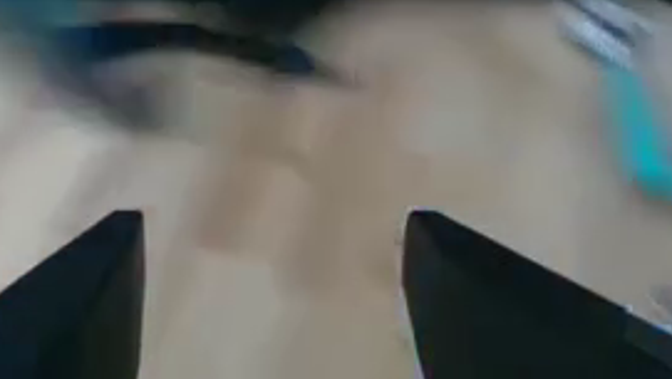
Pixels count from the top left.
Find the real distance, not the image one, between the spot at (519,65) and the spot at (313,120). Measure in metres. 0.135 metres
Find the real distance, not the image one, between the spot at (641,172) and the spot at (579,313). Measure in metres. 0.370 metres
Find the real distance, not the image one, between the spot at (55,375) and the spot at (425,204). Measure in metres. 0.372 metres
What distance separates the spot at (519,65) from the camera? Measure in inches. 20.6 inches
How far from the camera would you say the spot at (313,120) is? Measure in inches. 19.6 inches
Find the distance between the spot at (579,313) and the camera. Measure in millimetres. 81 millimetres
